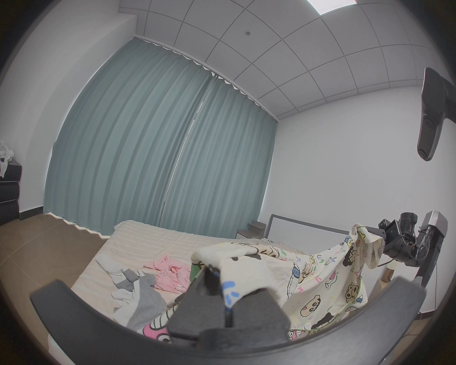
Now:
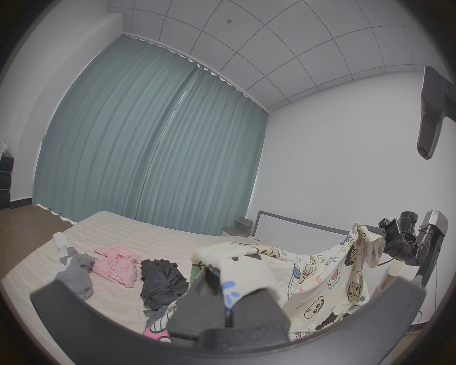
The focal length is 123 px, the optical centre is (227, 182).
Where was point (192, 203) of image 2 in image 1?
[210, 208]
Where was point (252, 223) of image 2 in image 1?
[265, 226]
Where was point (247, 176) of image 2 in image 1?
[259, 181]
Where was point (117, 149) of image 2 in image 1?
[138, 157]
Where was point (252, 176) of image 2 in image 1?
[264, 181]
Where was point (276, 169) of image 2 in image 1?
[287, 176]
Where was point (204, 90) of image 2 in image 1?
[220, 99]
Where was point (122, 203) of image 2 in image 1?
[145, 211]
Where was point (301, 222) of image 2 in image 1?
[311, 224]
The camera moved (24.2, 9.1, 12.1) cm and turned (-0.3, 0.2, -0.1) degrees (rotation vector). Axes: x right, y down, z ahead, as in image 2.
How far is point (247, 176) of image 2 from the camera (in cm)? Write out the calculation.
In image 1: (259, 181)
Lens distortion: small
With the camera's turn undone = (259, 181) rotated by (0.3, -0.2, 0.1) degrees = (259, 180)
Disparity in x = 259 - 247 = 12 px
Pixels from centre = 259 - 227 = 32 px
Depth = (focal length × move right - pixels from centre × move ahead) / disparity = (123 × 24.2 - 32 × 12.1) / 12 = (2976.6 - 387.2) / 12 = 2589.4 / 12 = 215.8 cm
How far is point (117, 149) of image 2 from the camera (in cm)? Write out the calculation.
In image 1: (138, 157)
Lens distortion: too large to triangulate
Depth ≈ 113.9 cm
